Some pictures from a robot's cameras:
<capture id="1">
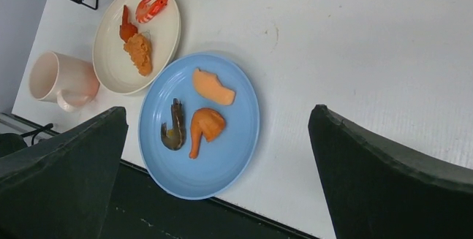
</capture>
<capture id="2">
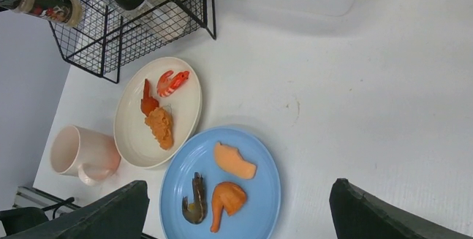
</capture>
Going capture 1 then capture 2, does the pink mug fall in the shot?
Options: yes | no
yes
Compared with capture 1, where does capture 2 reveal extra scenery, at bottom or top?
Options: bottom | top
top
